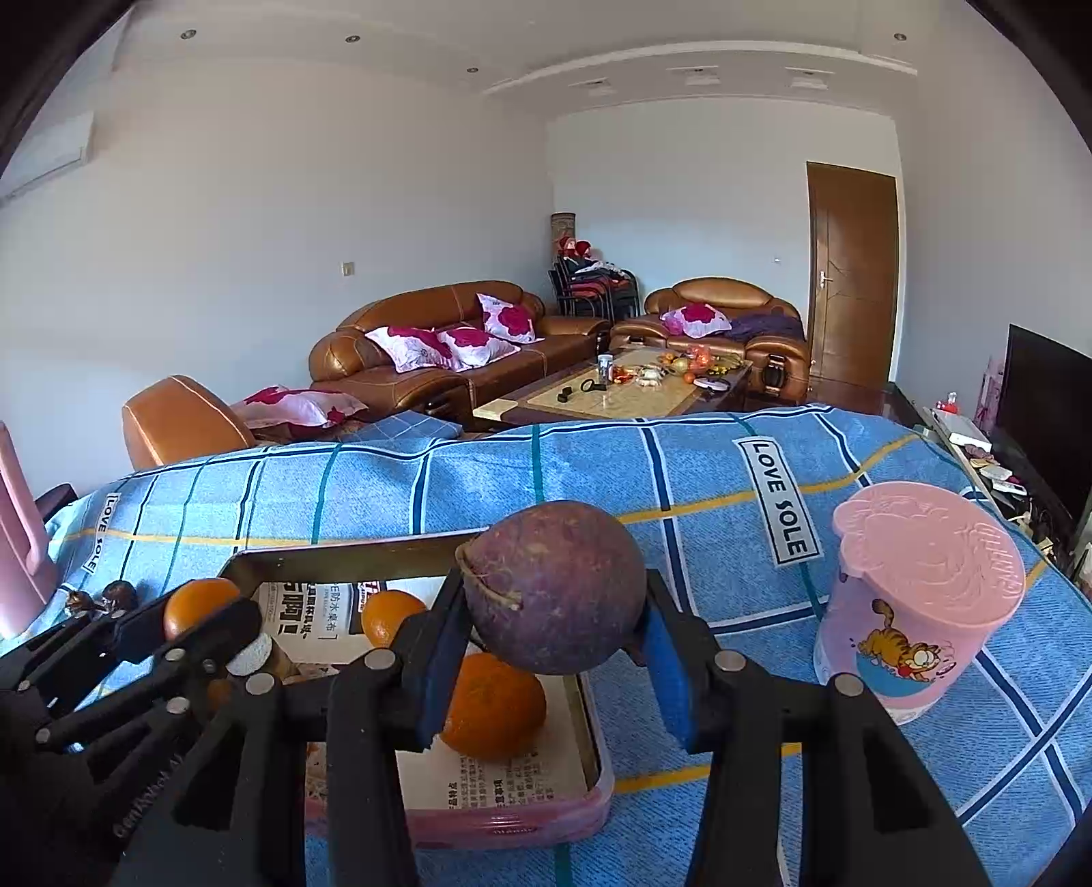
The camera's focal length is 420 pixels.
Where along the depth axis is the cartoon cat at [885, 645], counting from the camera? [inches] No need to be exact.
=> 4 in
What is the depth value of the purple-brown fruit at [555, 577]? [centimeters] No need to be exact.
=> 9 cm
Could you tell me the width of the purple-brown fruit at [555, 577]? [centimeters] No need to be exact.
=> 4 cm
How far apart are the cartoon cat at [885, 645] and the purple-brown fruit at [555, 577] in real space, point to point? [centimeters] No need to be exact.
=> 14 cm
